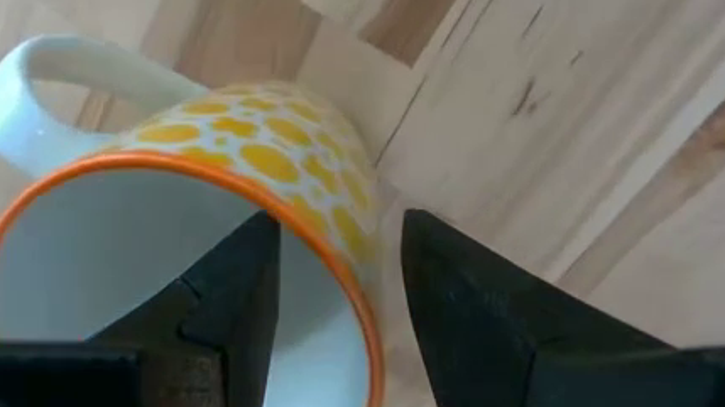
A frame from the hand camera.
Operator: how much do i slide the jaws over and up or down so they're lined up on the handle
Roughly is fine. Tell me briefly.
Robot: Just 64 mm to the left and 17 mm up.
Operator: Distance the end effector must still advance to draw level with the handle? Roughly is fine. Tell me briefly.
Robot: 8 mm more.
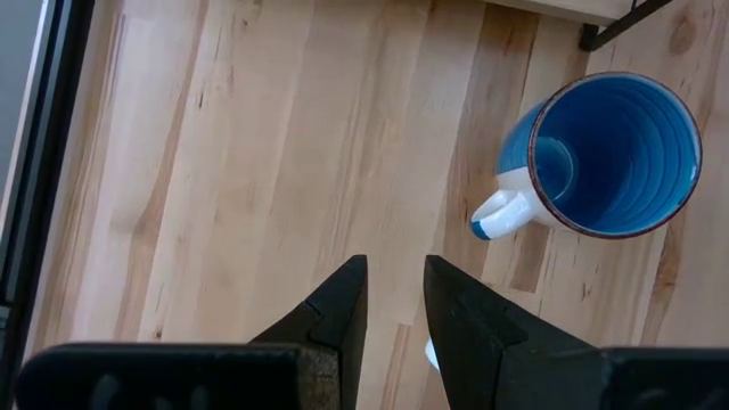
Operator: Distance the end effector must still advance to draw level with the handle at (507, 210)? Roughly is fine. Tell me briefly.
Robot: 104 mm more.
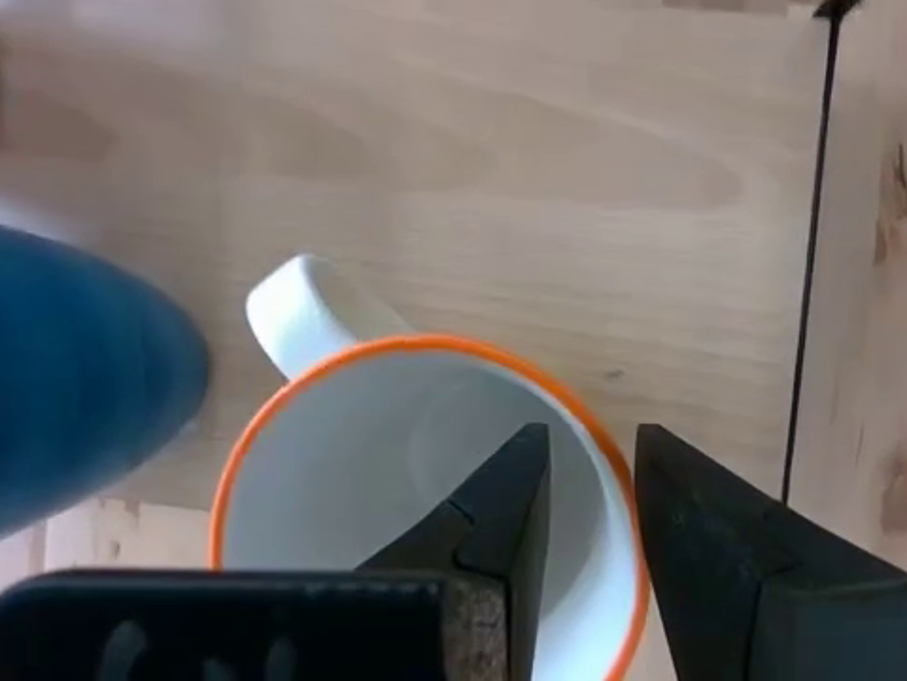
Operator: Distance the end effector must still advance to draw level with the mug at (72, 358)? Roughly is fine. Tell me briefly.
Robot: 44 mm more.
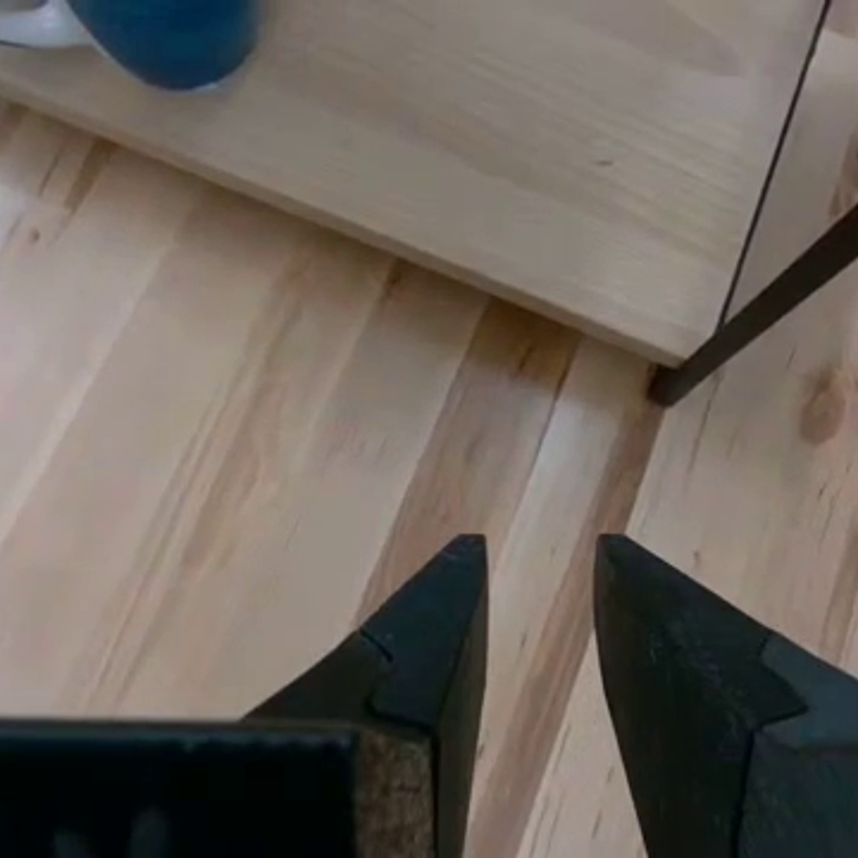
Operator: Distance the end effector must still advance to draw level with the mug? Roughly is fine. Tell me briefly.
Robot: 206 mm more.
